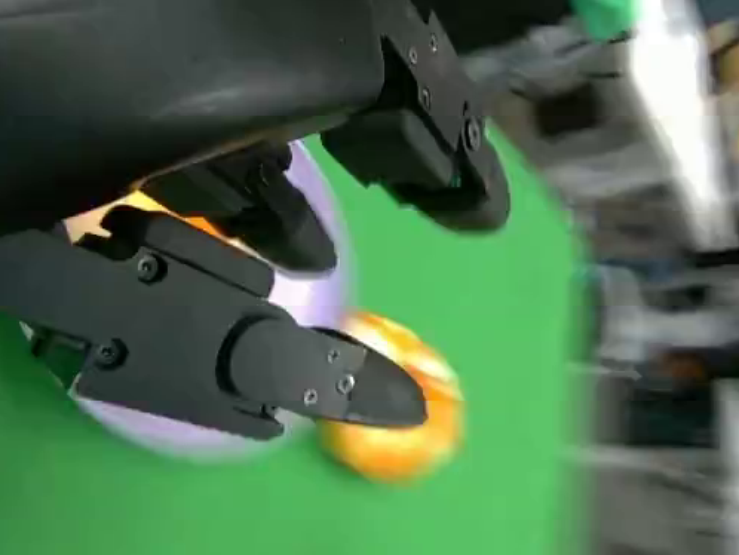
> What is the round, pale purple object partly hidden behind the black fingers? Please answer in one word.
Plate
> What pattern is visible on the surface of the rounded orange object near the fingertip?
Mottled orange and yellow patches
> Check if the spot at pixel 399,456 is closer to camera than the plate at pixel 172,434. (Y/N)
N.
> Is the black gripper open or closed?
It is open.
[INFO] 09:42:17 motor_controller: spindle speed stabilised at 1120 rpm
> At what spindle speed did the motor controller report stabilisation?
1120 rpm
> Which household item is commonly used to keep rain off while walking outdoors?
An umbrella
